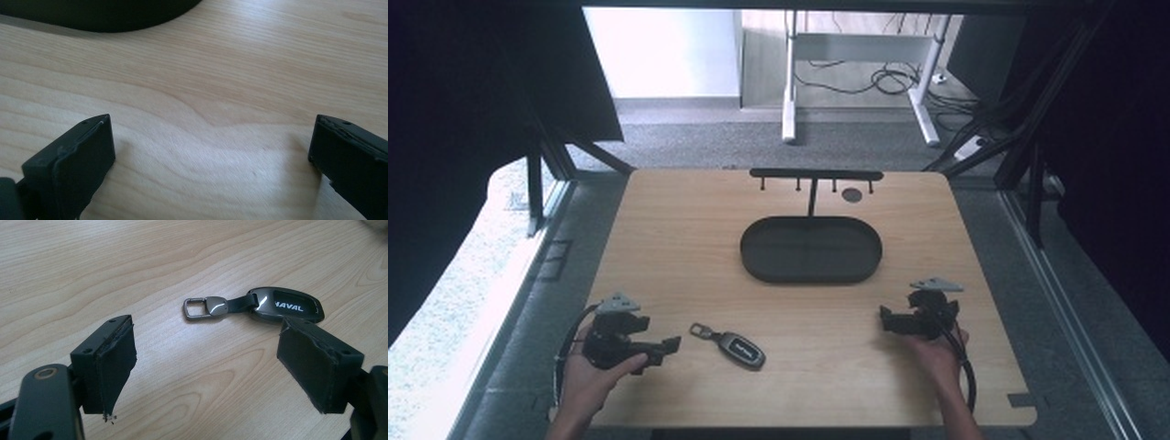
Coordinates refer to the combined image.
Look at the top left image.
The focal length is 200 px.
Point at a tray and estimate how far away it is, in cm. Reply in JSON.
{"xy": [100, 14], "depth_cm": 12.0}
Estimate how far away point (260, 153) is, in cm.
9.9
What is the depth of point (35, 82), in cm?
11.5
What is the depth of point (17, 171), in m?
0.093
